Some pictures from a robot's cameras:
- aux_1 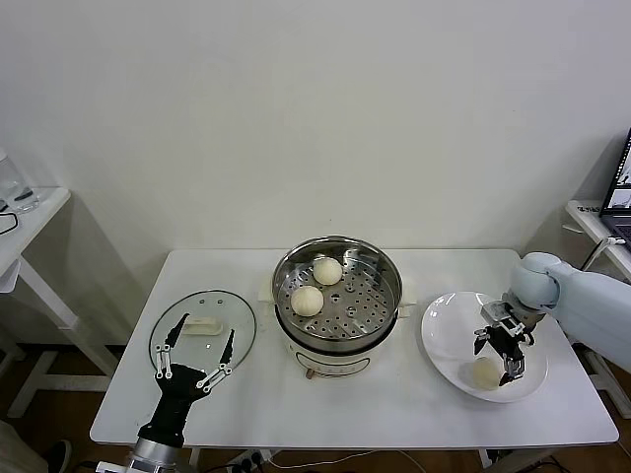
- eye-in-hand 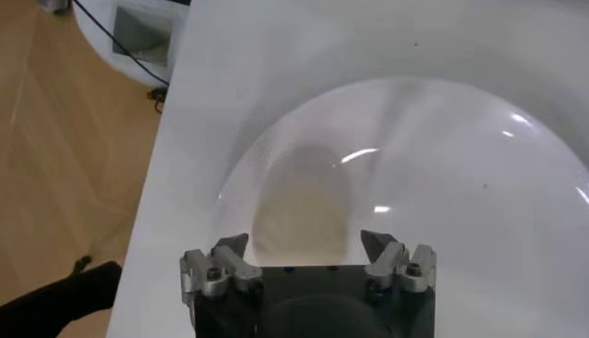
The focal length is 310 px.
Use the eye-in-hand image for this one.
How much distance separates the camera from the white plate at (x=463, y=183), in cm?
approx. 25.0 centimeters

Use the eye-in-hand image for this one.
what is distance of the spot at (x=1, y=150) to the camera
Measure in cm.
approx. 117.5 centimeters

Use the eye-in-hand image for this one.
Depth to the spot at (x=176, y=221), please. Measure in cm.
approx. 28.4 centimeters

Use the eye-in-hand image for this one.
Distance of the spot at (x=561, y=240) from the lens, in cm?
approx. 23.6 centimeters

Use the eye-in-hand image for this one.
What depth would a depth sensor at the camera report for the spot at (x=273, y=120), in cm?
approx. 27.3 centimeters

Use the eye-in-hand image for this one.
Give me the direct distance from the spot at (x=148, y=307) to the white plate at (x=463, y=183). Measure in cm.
approx. 30.5 centimeters

